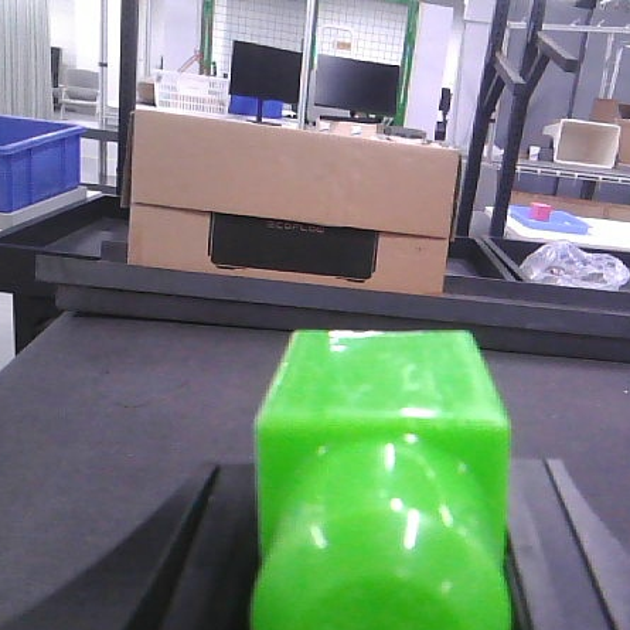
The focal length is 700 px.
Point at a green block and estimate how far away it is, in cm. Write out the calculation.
Location: (382, 411)
Edge pixels: (256, 504), (507, 504)
Size in pixels = 507 - 256 = 251 px
Physical size ≈ 3.2 cm
Depth = focal length · physical size / size in pixels = 700 · 3.2 / 251 = 8.9 cm
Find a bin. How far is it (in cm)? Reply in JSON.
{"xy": [2, 159], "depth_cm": 140.9}
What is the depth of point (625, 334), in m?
1.038
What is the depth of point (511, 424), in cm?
81.8
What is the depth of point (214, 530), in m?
0.097
